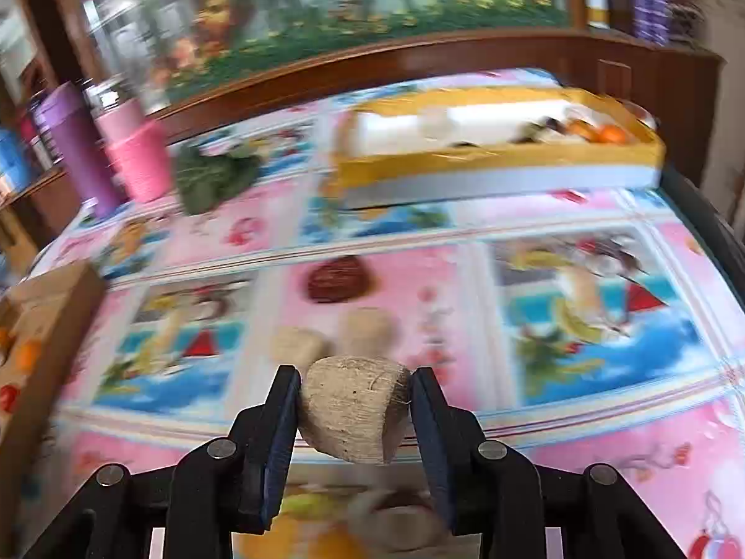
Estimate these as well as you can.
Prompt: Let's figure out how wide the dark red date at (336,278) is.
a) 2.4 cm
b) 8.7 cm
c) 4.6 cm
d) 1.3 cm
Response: c) 4.6 cm

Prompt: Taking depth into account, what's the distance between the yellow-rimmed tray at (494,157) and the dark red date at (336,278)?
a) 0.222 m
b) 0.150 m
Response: b) 0.150 m

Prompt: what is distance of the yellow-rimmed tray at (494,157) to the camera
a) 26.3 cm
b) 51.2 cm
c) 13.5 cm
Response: a) 26.3 cm

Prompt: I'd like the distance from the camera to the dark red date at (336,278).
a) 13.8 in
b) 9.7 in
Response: b) 9.7 in

